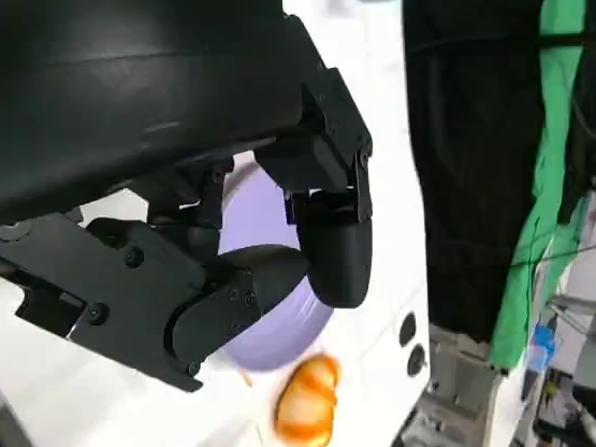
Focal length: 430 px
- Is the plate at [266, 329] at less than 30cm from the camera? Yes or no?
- no
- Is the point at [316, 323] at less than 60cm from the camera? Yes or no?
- yes
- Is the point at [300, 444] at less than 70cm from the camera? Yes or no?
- yes
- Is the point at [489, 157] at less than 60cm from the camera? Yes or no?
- no
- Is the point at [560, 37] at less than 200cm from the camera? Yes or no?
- yes
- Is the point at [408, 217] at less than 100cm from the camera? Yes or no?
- yes
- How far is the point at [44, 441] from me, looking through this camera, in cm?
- 25.7cm
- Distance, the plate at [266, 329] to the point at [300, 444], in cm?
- 13.8cm
